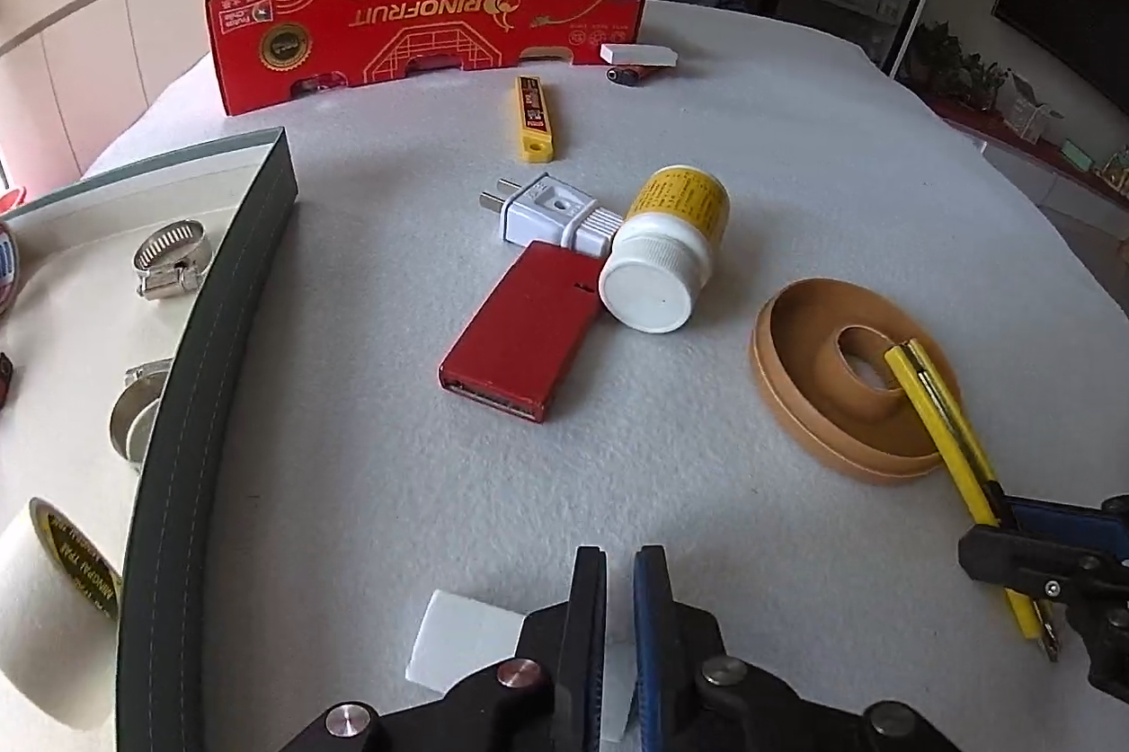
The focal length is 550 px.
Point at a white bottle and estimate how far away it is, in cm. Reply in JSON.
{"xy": [656, 272], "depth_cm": 16.1}
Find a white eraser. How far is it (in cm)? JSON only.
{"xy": [617, 53], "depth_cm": 30.7}
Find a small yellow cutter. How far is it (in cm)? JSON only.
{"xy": [911, 366], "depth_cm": 16.0}
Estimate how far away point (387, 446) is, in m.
0.145
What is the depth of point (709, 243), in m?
0.176
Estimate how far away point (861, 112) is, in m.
0.376
